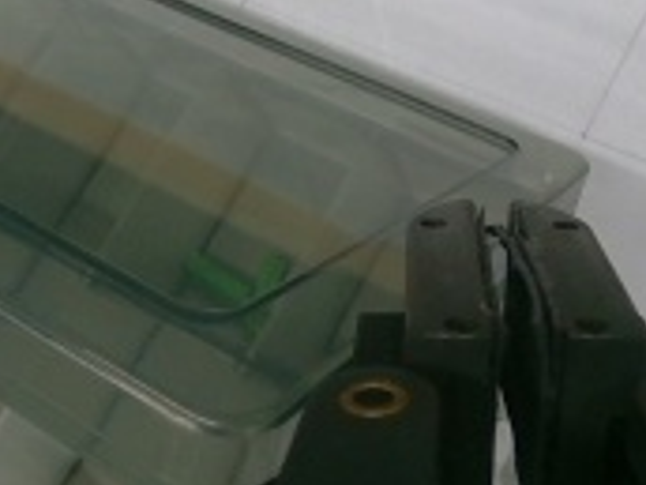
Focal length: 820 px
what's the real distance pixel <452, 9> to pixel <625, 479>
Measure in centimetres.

It's about 20.2 cm.

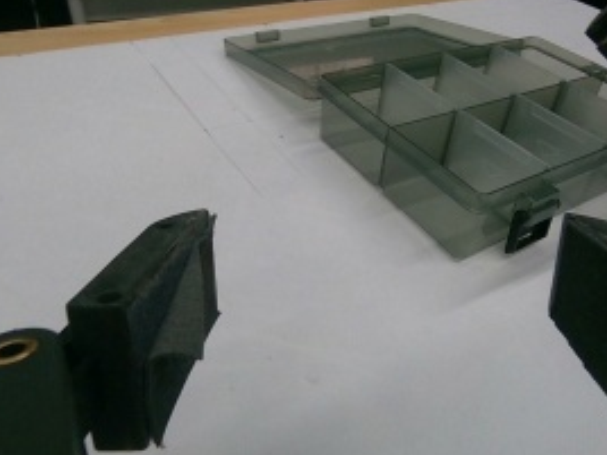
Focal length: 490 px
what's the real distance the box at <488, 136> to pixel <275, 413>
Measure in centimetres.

It's about 17.2 cm.

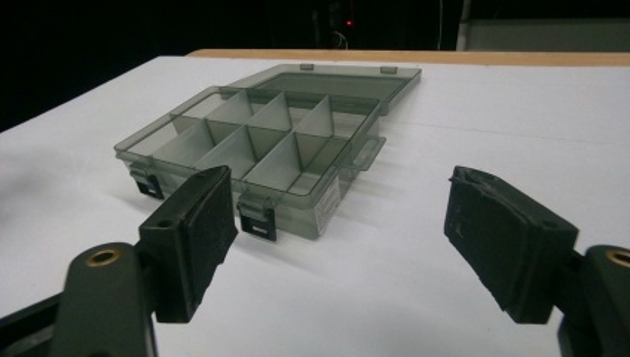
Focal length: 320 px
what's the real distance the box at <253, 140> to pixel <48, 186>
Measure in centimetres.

It's about 22.3 cm.

